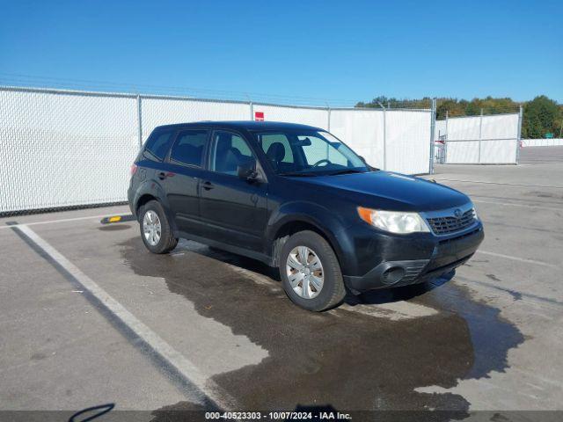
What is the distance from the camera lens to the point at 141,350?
3.72 meters

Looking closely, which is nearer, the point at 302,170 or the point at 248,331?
the point at 248,331

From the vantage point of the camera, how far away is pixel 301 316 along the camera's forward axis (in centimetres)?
445

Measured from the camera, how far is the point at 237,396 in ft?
10.1

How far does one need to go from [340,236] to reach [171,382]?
182cm

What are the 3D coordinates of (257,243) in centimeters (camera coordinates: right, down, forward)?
(-25, 35, 501)

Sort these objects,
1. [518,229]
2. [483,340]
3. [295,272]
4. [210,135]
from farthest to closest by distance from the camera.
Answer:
[518,229] > [210,135] > [295,272] > [483,340]

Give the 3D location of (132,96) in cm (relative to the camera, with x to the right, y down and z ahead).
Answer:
(-381, -293, 1215)

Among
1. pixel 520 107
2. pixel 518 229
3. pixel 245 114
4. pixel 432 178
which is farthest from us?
pixel 520 107

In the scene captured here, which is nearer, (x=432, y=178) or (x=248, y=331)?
(x=248, y=331)

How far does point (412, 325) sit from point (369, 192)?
49.3 inches

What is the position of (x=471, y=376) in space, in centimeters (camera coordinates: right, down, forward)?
(132, 116, 332)

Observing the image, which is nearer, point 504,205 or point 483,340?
point 483,340

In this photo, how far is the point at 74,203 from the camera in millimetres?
11617

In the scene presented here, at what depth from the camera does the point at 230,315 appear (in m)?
4.48

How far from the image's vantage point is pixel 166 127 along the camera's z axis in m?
6.61

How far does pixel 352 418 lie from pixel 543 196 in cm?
1207

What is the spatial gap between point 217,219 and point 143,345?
1940mm

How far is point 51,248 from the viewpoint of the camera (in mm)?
7258

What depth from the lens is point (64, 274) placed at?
5.80 metres

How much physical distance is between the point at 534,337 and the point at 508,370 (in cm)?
75

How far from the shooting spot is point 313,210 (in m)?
4.35

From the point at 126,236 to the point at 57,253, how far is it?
134 centimetres
